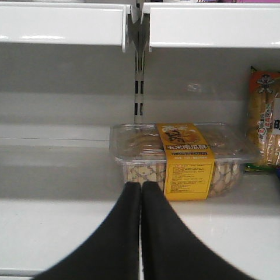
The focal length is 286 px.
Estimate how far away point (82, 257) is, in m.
0.066
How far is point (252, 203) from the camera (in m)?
0.471
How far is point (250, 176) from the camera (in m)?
0.554
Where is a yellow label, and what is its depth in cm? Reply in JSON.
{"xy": [180, 158], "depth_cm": 43.3}
